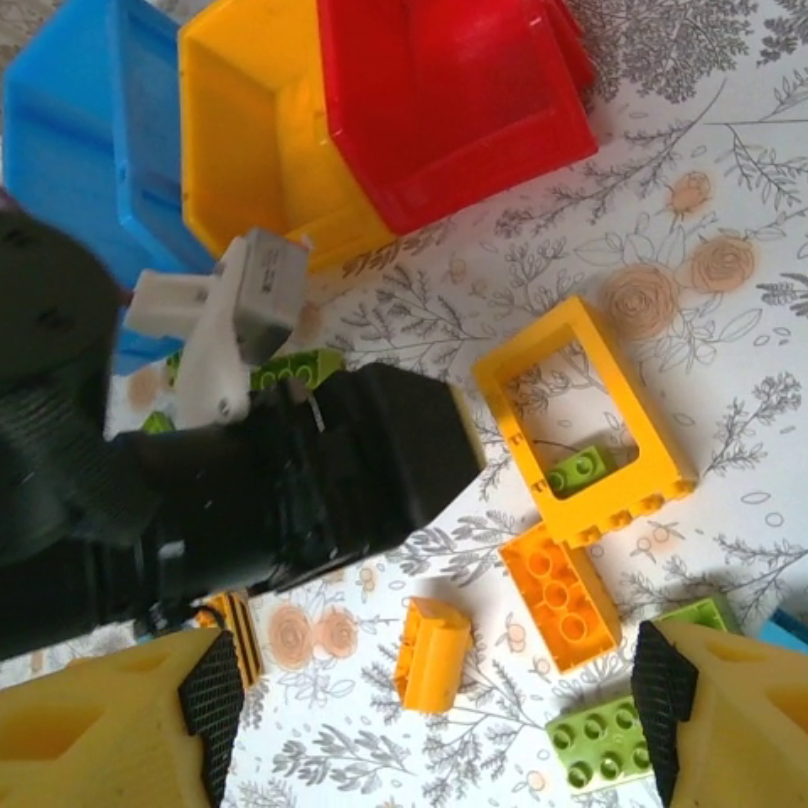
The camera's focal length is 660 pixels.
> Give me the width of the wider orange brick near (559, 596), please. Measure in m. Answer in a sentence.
For the wider orange brick near (559, 596), the width is 0.037 m.
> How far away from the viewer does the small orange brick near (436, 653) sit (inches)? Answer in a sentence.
Measured from the camera, the small orange brick near (436, 653) is 12.8 in away.
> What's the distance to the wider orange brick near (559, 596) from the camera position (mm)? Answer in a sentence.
The z-distance from the camera to the wider orange brick near (559, 596) is 309 mm.
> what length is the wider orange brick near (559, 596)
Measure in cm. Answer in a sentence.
Judging from the image, the wider orange brick near (559, 596) is about 6.4 cm long.
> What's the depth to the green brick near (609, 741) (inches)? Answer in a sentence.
The depth of the green brick near (609, 741) is 11.2 in.
